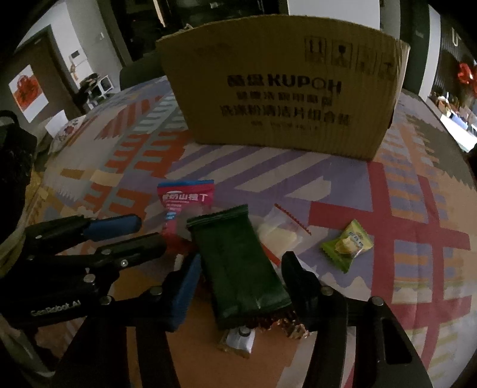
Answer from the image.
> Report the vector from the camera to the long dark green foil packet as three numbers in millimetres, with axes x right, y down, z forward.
[-4, 41, 121]
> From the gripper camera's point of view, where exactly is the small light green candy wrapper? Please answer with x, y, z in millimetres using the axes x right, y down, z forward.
[85, 30, 127]
